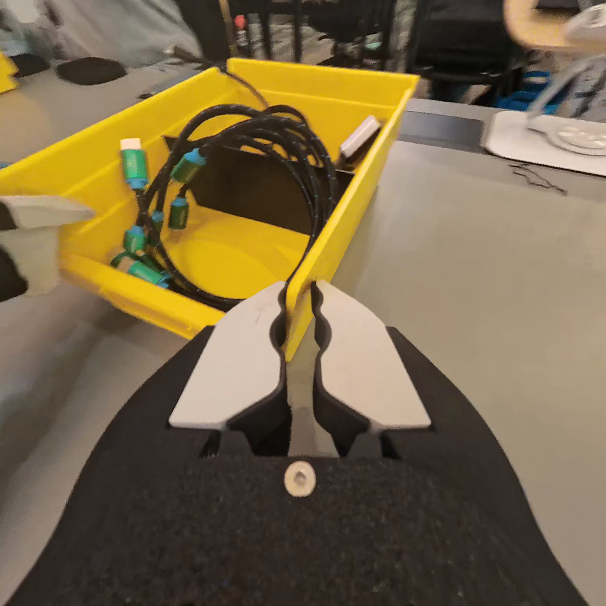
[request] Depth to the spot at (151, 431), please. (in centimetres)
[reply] Approx. 6.1 centimetres
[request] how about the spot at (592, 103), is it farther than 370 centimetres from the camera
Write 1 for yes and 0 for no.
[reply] 0
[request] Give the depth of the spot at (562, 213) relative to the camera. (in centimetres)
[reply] Approx. 28.0 centimetres
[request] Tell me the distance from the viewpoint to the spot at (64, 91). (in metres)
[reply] Approx. 0.588 metres
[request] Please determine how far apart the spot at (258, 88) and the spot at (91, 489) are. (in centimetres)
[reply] Approx. 38.2 centimetres
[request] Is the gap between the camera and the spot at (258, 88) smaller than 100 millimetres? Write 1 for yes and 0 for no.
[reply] 0
